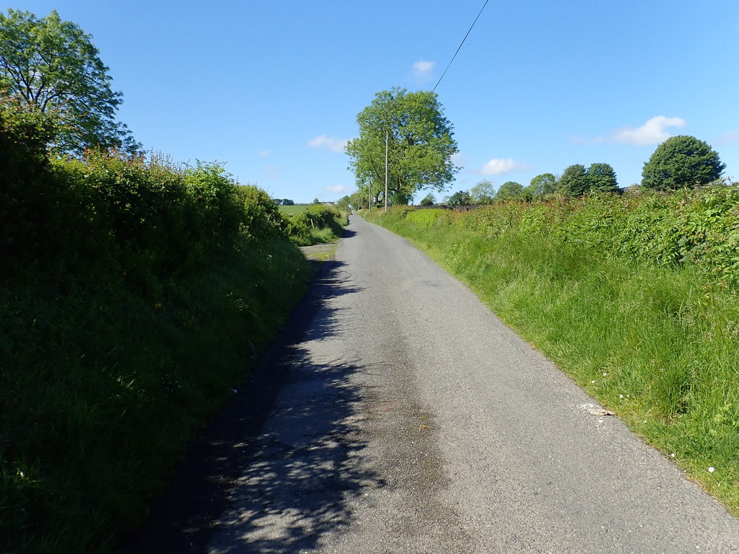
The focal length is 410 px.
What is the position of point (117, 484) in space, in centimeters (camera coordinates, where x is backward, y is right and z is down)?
(-300, -185, 153)

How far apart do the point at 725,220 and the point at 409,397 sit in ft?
15.4

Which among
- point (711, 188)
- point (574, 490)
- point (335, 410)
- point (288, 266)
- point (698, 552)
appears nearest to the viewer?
point (698, 552)

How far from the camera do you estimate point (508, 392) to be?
4.68 metres

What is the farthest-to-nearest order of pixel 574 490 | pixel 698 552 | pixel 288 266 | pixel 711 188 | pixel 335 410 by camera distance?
1. pixel 288 266
2. pixel 711 188
3. pixel 335 410
4. pixel 574 490
5. pixel 698 552

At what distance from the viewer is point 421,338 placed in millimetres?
6652

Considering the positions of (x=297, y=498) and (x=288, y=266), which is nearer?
(x=297, y=498)

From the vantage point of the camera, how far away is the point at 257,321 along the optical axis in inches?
279

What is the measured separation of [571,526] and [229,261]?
8.13 meters

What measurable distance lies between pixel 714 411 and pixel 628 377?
2.93 feet

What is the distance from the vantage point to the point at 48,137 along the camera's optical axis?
4609mm

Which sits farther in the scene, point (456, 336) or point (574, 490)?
point (456, 336)

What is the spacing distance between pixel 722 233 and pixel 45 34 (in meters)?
36.2

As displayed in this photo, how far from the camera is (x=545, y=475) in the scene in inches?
127

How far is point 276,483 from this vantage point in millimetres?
3256

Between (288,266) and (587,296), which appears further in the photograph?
(288,266)

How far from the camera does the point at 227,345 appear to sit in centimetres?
582

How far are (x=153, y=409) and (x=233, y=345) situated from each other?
6.89 ft

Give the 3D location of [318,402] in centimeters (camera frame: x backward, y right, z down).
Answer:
(-464, -58, 143)

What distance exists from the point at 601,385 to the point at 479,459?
6.46 ft

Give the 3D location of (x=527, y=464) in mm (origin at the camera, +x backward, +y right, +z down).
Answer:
(-3361, 1307, 1546)

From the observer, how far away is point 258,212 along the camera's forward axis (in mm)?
13656

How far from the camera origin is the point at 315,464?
347 centimetres
